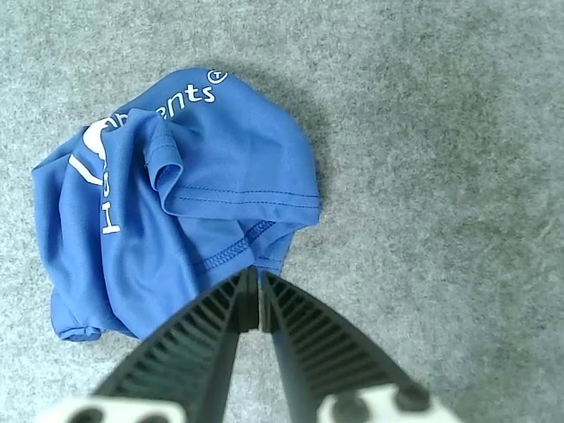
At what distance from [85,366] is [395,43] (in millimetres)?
312

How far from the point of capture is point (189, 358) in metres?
0.090

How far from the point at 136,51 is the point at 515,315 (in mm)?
306

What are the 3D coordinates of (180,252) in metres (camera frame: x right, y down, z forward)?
(-0.058, 0.023, 0.230)

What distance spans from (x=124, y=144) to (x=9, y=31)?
17.5 centimetres

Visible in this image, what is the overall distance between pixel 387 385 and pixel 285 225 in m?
0.168

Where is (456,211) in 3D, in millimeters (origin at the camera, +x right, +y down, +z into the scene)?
(113, 0, 256)

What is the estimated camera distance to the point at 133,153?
209 mm

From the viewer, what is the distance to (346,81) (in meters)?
0.260

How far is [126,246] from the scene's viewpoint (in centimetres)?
22.9

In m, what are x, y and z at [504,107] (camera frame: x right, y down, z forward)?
(0.140, -0.066, 0.249)

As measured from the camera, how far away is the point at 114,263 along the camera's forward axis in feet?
0.764

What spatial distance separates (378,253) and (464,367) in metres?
0.093

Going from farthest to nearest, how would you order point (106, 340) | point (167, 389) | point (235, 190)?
point (106, 340) → point (235, 190) → point (167, 389)

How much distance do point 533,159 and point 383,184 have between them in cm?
9.2

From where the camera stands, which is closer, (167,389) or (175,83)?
(167,389)

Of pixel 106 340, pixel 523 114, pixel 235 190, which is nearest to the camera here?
pixel 235 190

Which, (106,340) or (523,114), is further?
(106,340)

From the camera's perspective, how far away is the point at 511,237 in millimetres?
253

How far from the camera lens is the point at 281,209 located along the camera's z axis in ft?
0.755

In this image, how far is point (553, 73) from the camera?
24.5 cm

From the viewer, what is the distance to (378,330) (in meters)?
0.266
